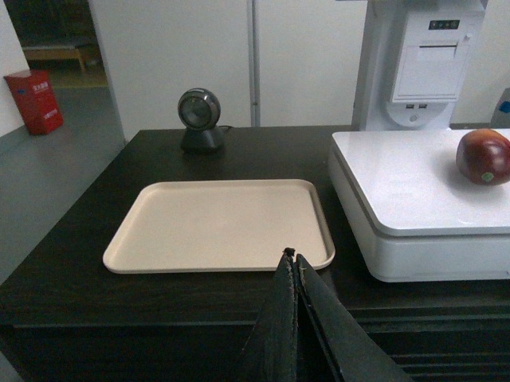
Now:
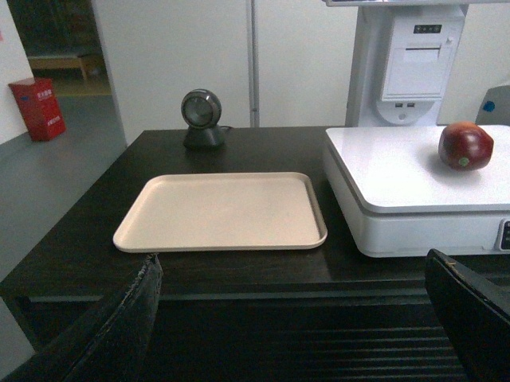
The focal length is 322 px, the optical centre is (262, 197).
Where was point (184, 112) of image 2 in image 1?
[181, 113]
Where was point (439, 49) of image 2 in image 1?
[456, 47]
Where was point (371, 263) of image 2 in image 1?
[383, 287]
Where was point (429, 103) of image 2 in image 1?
[443, 104]
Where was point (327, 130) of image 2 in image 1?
[334, 135]
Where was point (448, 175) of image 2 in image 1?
[467, 190]
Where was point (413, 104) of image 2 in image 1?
[426, 105]
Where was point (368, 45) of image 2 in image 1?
[378, 42]
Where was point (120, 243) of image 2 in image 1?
[110, 263]
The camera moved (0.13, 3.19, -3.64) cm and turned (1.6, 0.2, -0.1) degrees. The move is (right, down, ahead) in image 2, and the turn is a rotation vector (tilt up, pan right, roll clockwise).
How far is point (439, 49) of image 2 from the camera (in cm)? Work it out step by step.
Same point in image 1: (456, 47)
Lens distortion: small
Without the rotation = (456, 47) rotated by (-1.6, -0.2, 0.1) degrees = (452, 58)
Shift in x = 452 - 439 = 13 px
Pixels from centre = 452 - 262 = 190 px
Depth = (focal length * move right - pixels from centre * move ahead) / shift = (322 * 0.13 - 190 * (-3.64)) / 13 = (41.86 - (-691.6)) / 13 = 733.46 / 13 = 56.4 cm
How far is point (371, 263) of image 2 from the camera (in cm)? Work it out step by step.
Same point in image 1: (383, 287)
Lens distortion: small
Without the rotation = (383, 287) rotated by (-1.6, -0.2, 0.1) degrees = (383, 297)
Shift in y = 297 - 263 = 34 px
Pixels from centre = 297 - 197 = 100 px
Depth = (focal length * move down - pixels from centre * move ahead) / shift = (322 * 3.19 - 100 * (-3.64)) / 34 = (1027.18 - (-364)) / 34 = 1391.18 / 34 = 40.9 cm
